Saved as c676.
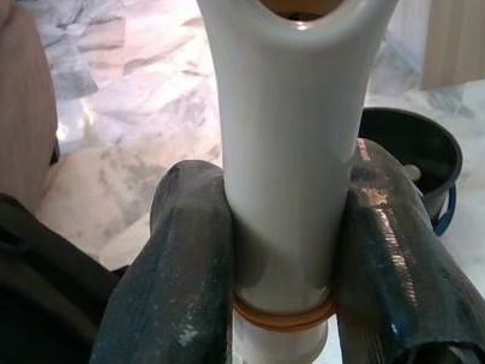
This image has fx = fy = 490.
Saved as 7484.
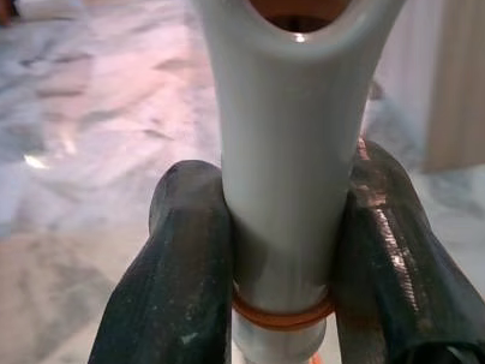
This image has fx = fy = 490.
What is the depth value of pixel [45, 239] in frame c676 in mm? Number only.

831

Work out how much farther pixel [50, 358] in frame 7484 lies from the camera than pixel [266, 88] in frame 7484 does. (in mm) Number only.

868

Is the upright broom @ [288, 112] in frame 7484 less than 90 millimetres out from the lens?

Yep

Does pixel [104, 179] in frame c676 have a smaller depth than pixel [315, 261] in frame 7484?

Nope

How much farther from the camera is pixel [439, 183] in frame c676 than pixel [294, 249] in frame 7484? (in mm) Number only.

833

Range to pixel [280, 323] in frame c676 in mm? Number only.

92

